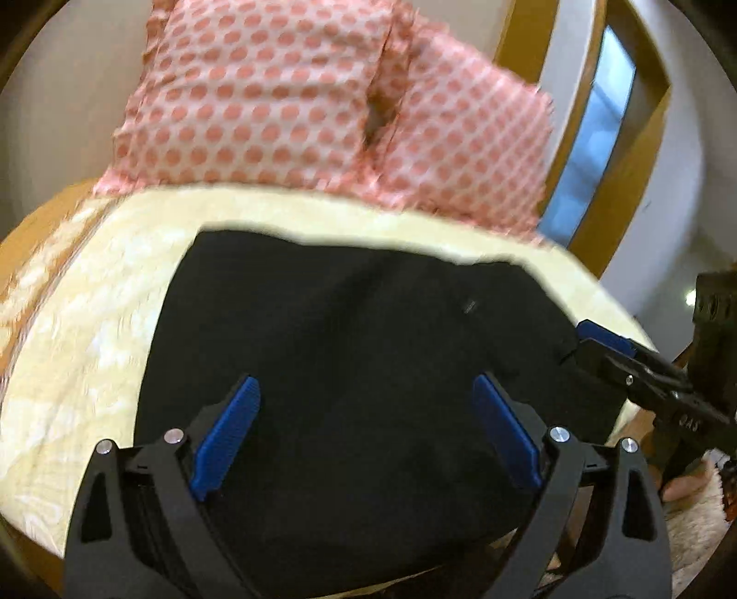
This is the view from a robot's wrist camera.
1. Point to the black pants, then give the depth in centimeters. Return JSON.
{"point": [350, 350], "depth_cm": 16.5}
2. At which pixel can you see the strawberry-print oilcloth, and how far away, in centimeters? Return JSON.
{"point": null, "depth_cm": null}
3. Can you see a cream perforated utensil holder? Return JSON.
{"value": false}
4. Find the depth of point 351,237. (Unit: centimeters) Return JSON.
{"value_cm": 32.4}
